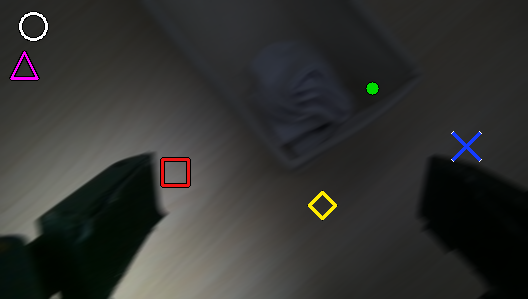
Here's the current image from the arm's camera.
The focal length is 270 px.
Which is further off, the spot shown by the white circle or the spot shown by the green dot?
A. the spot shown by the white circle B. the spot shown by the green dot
A
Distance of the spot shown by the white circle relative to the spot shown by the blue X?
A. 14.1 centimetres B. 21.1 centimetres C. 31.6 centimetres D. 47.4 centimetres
D
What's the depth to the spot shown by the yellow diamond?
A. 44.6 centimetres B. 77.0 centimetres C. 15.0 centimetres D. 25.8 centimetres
D
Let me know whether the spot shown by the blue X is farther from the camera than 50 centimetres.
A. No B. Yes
A
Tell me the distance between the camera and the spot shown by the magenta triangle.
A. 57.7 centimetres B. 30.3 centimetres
B
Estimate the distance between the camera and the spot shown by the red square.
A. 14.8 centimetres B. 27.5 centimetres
B
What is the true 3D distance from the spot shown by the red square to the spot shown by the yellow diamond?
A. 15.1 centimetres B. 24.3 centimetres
A
